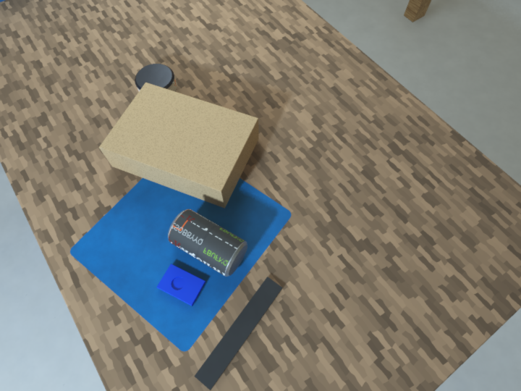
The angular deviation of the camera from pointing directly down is 27 deg.
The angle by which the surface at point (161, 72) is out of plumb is 90 deg.
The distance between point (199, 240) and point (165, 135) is 0.218 metres.
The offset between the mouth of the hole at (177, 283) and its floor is 0.003 metres.
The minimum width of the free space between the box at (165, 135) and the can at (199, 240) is 0.039 metres.
